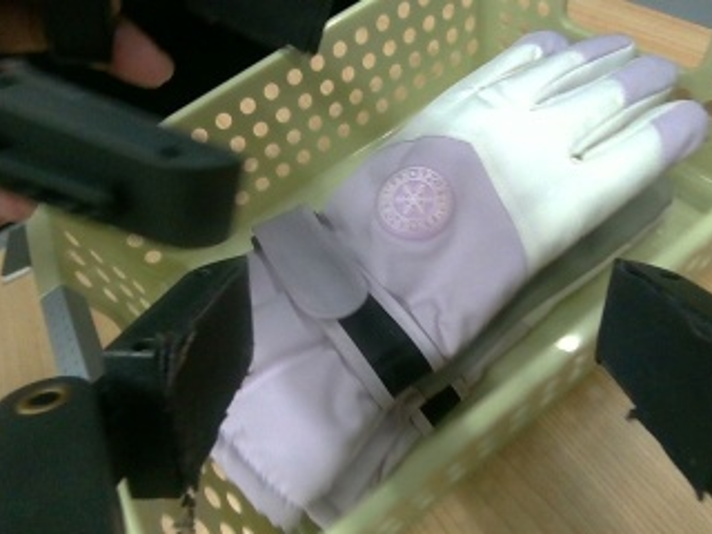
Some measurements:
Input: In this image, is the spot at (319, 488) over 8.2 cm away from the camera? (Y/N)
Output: Y
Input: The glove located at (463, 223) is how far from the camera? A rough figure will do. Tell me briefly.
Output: 18 cm.
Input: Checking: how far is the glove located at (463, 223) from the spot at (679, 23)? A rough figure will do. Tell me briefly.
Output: Somewhere around 25 cm.
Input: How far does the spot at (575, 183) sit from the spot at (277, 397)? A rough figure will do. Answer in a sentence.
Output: I'd say 13 cm.
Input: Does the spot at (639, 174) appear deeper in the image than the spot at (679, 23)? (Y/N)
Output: N
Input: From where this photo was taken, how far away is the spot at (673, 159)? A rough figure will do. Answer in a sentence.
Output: Its depth is about 17 cm.
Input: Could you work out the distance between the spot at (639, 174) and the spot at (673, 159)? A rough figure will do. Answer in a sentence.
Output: My estimate is 2 cm.
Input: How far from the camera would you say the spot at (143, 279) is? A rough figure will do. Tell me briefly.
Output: Estimated at 27 cm.
